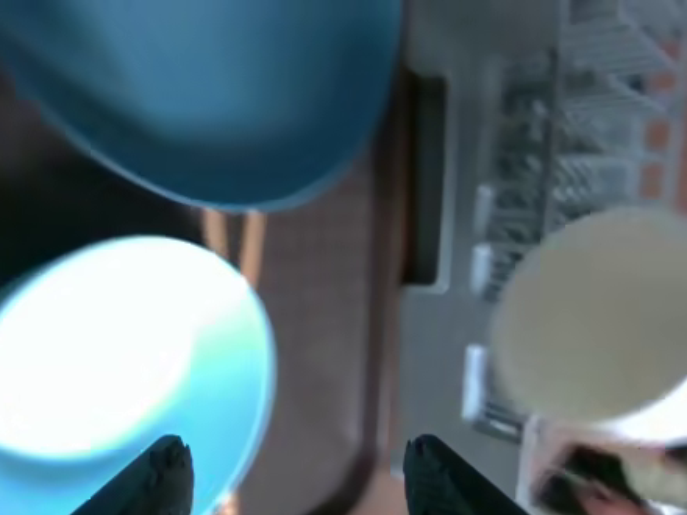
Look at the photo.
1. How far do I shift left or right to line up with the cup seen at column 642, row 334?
104 mm to the right
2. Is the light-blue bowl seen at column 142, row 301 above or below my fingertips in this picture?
Above
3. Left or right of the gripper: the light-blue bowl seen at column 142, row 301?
Left
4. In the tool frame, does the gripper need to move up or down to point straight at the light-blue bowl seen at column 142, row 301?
Down
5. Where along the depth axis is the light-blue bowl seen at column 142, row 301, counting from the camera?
214 mm
